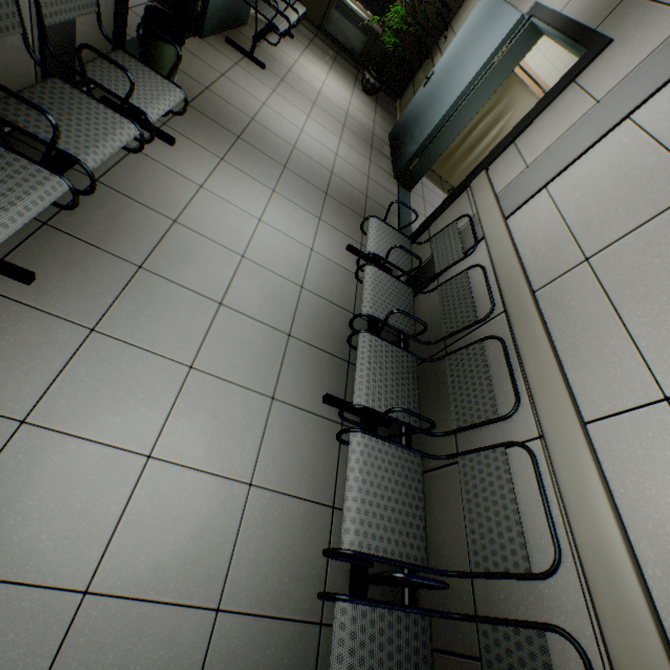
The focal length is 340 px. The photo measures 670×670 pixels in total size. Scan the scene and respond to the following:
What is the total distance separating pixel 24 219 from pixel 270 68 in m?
4.49

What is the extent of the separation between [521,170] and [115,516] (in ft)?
10.6

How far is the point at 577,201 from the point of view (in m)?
1.94

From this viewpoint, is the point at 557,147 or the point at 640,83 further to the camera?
the point at 557,147

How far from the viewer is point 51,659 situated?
3.65 feet

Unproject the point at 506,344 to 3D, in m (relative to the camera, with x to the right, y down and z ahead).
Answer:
(1.00, 0.06, 1.95)

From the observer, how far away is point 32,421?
1393 millimetres

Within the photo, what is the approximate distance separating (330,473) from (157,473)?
92cm

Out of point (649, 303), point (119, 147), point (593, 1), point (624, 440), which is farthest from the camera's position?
point (593, 1)

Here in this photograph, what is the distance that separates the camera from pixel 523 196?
232 centimetres

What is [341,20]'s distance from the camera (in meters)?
6.15

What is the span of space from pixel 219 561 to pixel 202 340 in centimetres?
112

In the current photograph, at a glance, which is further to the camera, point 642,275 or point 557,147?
point 557,147

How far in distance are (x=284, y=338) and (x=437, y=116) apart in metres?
3.79

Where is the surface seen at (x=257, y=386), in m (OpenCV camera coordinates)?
(-0.47, 0.31, 2.02)

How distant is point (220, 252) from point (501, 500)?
2245 mm

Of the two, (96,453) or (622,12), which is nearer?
(96,453)

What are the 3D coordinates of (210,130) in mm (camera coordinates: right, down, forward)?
(-1146, -1890, 3094)

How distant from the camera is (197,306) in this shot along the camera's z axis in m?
2.08

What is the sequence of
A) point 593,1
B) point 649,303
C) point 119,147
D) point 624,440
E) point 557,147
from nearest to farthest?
point 624,440, point 649,303, point 119,147, point 557,147, point 593,1

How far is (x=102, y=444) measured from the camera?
148cm

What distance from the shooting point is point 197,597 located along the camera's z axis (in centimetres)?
138

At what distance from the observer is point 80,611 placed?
1.20 metres
